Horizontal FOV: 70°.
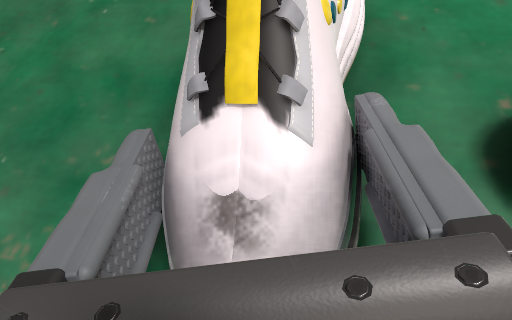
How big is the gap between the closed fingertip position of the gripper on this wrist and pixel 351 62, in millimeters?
81

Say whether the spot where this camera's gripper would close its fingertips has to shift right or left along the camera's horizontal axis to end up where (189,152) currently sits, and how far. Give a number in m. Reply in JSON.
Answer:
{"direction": "left", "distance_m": 0.023}

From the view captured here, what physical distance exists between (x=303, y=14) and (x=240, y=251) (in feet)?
0.254

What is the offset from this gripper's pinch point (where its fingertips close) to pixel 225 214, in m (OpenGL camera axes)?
(-0.010, -0.025, 0.038)

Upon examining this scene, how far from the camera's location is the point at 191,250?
11.8 centimetres

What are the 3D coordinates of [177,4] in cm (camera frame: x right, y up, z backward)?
(-5.7, 11.2, -26.2)

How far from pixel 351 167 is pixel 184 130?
2.43 inches

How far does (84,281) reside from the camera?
71 mm

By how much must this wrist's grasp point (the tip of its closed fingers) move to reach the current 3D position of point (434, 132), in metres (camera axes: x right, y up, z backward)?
(0.088, 0.005, -0.025)

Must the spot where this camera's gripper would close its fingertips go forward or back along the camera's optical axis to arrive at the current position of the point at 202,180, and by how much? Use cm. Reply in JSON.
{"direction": "back", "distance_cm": 3.2}

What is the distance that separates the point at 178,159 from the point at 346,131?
0.061 m

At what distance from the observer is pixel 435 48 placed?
0.204 meters

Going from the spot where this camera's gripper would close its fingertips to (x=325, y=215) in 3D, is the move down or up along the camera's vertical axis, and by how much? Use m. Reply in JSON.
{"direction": "down", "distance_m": 0.026}

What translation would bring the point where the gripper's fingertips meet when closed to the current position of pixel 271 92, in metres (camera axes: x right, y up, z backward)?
(0.005, 0.014, 0.037)

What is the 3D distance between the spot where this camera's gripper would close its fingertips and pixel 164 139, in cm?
7.2

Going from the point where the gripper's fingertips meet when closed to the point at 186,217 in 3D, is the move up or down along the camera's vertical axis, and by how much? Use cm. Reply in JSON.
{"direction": "down", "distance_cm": 2.7}

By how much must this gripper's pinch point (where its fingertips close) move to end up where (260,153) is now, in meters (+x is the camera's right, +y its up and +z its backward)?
(0.001, -0.006, 0.037)

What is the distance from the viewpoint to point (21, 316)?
66 millimetres

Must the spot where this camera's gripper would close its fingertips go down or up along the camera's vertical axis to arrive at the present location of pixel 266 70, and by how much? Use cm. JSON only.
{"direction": "up", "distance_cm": 2.1}

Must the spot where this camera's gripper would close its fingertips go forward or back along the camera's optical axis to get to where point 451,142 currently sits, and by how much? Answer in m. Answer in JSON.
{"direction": "forward", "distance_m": 0.021}
